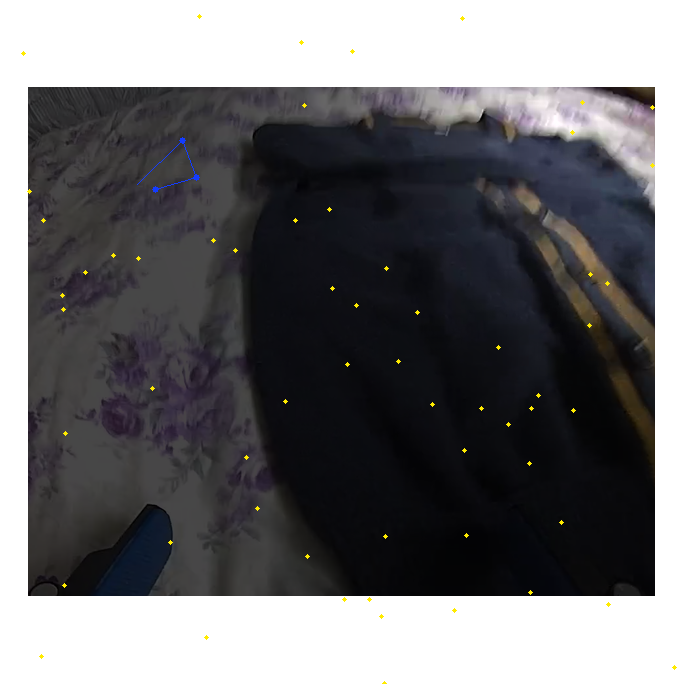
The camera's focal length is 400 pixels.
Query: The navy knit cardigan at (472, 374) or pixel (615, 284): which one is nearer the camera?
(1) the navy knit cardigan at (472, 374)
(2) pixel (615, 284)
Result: 1
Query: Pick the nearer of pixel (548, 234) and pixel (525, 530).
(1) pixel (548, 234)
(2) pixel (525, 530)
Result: 2
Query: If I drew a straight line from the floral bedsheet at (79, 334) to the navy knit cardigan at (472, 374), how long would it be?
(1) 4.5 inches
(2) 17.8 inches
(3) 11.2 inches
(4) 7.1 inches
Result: 4
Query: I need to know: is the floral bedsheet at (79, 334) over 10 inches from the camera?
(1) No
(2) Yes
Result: 1
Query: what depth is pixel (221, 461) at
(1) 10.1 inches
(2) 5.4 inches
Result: 2
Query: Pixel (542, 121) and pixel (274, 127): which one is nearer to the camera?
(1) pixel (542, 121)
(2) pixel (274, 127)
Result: 2
